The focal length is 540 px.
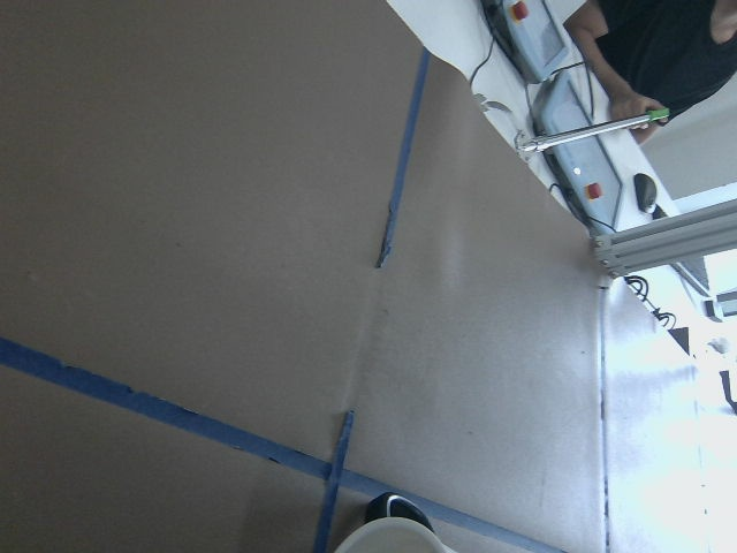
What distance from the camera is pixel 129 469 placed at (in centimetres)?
24.4

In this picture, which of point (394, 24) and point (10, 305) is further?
point (394, 24)

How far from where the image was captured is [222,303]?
0.304 meters

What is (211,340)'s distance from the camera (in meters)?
0.293

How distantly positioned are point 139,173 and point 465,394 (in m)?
0.330

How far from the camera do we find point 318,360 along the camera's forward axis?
35.1 centimetres

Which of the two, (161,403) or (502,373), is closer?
(161,403)

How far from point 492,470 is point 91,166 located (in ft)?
1.331

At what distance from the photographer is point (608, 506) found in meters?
0.681

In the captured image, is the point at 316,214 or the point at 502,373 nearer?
the point at 316,214

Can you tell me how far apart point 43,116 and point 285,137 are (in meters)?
0.159

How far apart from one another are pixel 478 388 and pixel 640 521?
45.6 cm

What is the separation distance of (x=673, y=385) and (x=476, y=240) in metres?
0.763

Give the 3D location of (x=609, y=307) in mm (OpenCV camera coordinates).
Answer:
(397, 45, 884)

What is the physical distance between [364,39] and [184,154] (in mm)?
255

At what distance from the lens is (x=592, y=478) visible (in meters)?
0.666

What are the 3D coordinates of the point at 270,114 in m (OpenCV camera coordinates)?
(-0.069, -0.115, 0.373)

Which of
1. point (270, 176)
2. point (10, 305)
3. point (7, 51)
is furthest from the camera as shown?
point (270, 176)

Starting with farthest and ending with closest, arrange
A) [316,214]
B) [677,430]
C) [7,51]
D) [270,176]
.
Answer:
[677,430] > [316,214] > [270,176] > [7,51]

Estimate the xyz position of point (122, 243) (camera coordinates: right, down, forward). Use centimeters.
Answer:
(-12.3, -1.8, 26.8)

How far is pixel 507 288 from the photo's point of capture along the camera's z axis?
1.982ft

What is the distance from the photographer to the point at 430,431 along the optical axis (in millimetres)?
428

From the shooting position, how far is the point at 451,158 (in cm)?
57.0
